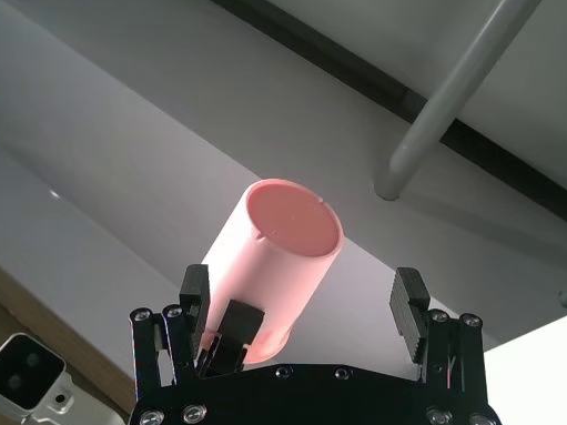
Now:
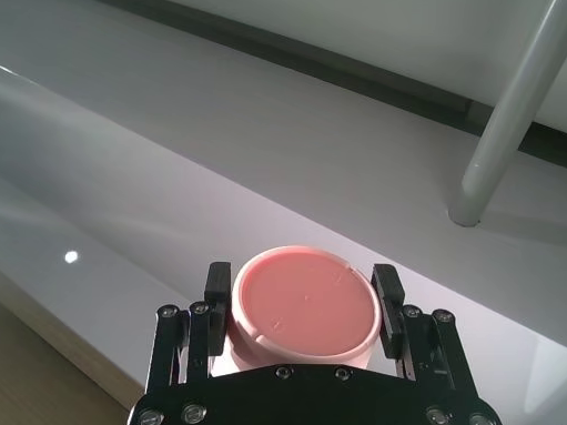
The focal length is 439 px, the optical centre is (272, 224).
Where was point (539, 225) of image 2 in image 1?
[445, 208]
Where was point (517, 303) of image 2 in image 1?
[417, 269]
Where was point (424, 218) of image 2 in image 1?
[352, 187]
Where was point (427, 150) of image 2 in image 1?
[364, 127]
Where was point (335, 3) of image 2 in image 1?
out of view
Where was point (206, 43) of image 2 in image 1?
out of view
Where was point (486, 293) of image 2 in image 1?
[394, 258]
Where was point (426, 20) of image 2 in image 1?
[383, 6]
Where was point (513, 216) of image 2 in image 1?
[425, 197]
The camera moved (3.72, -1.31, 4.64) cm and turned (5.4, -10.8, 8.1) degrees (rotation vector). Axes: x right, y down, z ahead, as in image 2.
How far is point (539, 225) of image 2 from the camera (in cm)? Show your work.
In image 1: (445, 208)
Lens distortion: small
With the camera's turn undone = (445, 208) rotated by (-5.4, 10.8, -8.1) degrees = (547, 217)
Disparity in x = 547 − 539 = 8 px, too small to triangulate
Estimated depth ≈ 66.6 cm
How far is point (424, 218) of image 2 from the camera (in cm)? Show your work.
In image 1: (352, 187)
Lens distortion: small
With the camera's turn undone = (352, 187) rotated by (-5.4, 10.8, -8.1) degrees = (437, 210)
Disparity in x = 437 − 424 = 13 px
Pixels from centre = 437 − 272 = 165 px
Depth = (focal length × move right − pixels from centre × move ahead) / disparity = (439 × 3.72 − 165 × 4.64) / 13 = (1633.08 − 765.6) / 13 = 867.48 / 13 = 66.7 cm
